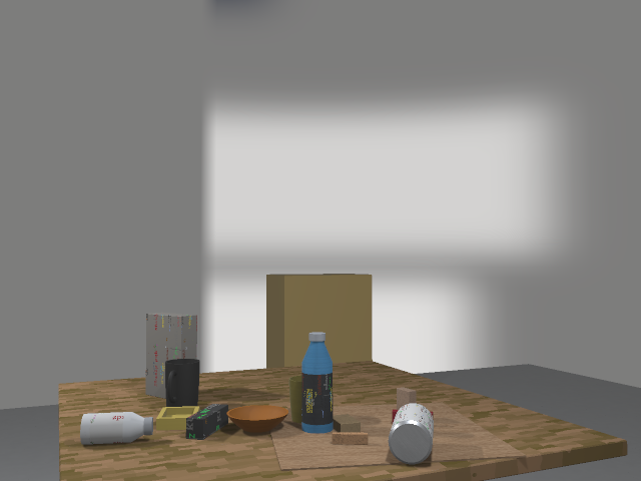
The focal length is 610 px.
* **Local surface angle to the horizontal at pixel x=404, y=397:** 90°
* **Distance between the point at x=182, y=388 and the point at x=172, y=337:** 5.7 in
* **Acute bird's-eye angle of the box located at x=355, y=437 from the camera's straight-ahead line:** 87°
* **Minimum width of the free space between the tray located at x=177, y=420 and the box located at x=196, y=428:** 0.4 in
